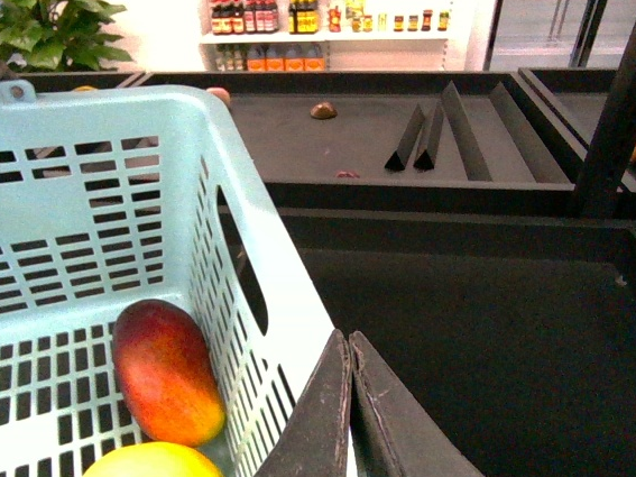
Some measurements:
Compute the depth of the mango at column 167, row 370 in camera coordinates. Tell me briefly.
About 30.2 cm from the camera.

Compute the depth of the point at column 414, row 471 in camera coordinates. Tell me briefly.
About 6.1 cm from the camera.

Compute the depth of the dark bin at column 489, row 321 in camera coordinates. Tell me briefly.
About 64.6 cm from the camera.

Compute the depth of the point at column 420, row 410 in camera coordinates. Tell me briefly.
About 7.4 cm from the camera.

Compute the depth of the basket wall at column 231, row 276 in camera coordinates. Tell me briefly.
About 27.6 cm from the camera.

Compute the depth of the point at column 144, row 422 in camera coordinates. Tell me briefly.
About 29.6 cm from the camera.

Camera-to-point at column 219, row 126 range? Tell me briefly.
Its depth is about 29.2 cm.

